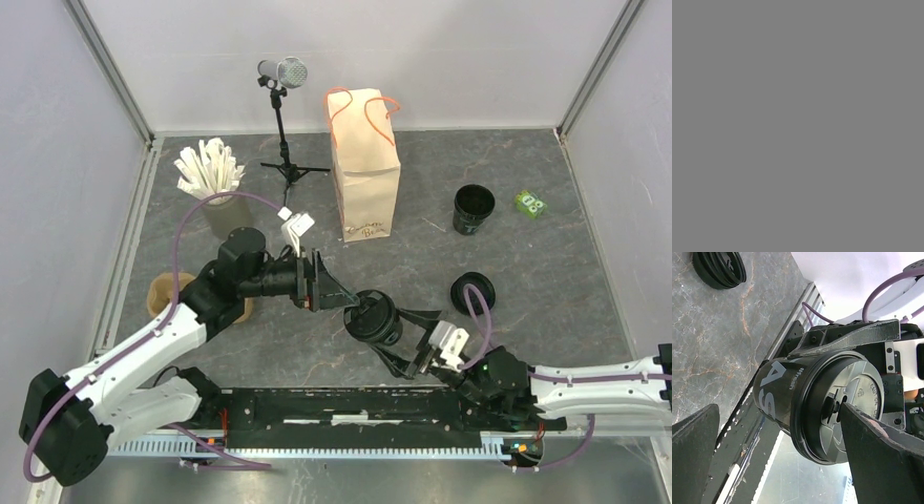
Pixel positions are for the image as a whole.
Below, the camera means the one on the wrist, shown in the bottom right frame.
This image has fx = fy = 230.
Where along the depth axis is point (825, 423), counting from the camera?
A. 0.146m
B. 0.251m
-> A
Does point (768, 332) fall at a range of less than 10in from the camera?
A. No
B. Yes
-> A
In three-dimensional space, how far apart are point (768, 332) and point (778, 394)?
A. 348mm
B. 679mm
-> A
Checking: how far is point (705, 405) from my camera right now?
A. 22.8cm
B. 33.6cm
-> B
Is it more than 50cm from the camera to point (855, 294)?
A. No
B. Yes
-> B
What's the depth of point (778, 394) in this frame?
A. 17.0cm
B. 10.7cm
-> A
